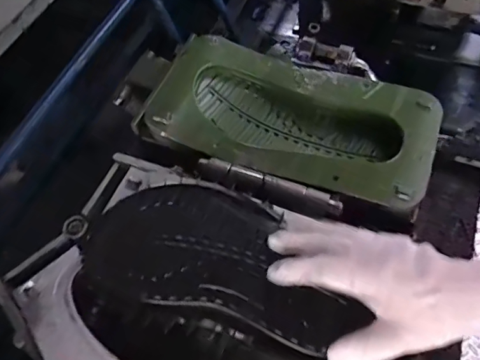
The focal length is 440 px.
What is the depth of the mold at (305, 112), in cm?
52.8
